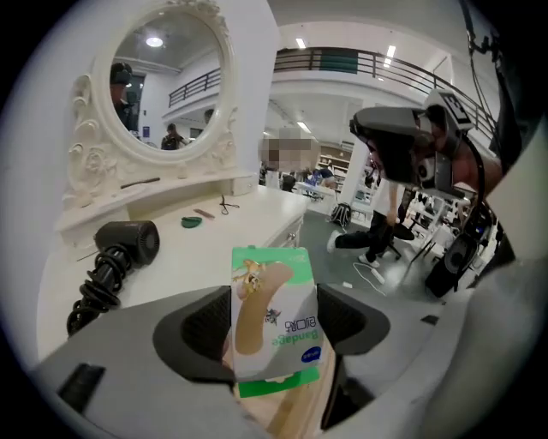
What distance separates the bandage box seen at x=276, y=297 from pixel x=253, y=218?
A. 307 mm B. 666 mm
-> A
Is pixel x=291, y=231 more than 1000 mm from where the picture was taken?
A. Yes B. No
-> B
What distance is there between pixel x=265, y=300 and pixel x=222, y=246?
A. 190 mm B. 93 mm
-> A
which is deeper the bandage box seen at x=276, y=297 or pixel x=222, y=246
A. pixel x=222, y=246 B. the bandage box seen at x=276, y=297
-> A
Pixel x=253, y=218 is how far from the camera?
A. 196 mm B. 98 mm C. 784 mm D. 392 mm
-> D
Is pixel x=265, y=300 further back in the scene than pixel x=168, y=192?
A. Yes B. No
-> B
